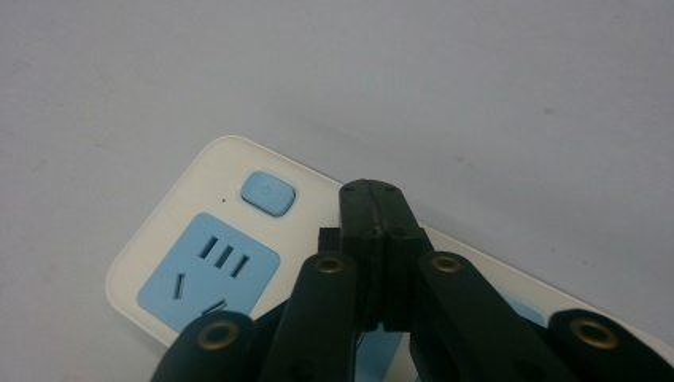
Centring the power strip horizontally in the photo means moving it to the right.
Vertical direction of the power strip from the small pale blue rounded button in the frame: down
